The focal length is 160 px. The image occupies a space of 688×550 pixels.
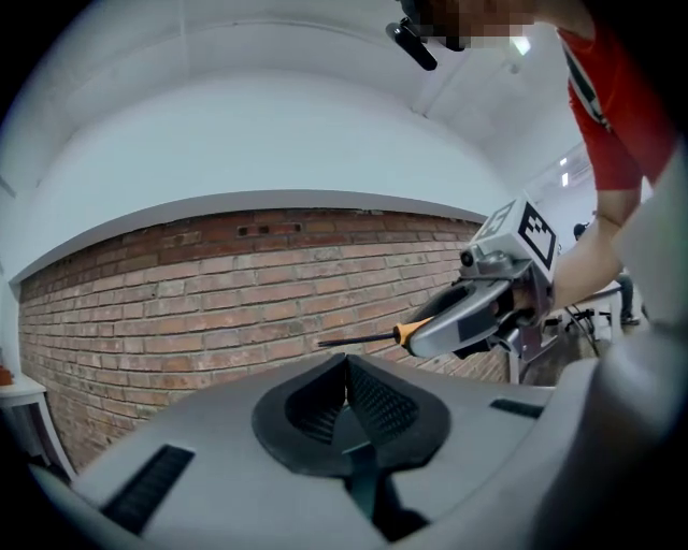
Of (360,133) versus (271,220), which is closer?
(271,220)

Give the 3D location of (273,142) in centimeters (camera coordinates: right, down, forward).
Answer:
(-27.1, -51.1, 49.2)

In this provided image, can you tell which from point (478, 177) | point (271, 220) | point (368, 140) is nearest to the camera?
point (271, 220)

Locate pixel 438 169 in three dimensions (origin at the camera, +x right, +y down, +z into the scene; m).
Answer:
(0.593, -0.673, 0.839)

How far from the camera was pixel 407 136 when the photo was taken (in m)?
0.86

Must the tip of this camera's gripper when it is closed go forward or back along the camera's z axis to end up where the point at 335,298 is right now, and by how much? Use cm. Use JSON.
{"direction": "forward", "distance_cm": 44.2}

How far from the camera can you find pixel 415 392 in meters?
0.06

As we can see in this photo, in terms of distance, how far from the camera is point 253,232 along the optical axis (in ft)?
1.70

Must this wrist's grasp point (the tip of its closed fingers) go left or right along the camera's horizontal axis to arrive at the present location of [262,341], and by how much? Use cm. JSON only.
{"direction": "left", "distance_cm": 25.4}

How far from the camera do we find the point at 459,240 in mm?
902

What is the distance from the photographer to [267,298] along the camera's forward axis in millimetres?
479

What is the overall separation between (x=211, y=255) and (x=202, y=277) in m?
0.08

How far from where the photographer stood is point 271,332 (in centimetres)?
45.6

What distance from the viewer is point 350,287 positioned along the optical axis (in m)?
0.58

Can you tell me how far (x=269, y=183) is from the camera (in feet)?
1.43

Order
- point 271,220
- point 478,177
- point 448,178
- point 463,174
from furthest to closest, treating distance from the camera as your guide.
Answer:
point 478,177
point 463,174
point 448,178
point 271,220

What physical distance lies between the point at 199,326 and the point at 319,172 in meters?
0.64

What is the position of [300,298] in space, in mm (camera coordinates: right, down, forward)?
(-143, 75, 516)

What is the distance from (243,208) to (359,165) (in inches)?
18.60

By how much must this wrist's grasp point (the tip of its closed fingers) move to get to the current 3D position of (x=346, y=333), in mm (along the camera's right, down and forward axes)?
(0, 145, 420)

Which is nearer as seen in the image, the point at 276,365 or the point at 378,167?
the point at 276,365

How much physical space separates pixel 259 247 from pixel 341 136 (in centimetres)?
62.4

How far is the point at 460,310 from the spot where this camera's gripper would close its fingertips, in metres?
0.09

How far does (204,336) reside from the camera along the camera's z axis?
0.39 meters

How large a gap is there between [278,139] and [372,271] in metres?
0.65

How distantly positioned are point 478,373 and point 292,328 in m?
1.05

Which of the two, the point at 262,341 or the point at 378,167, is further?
the point at 378,167
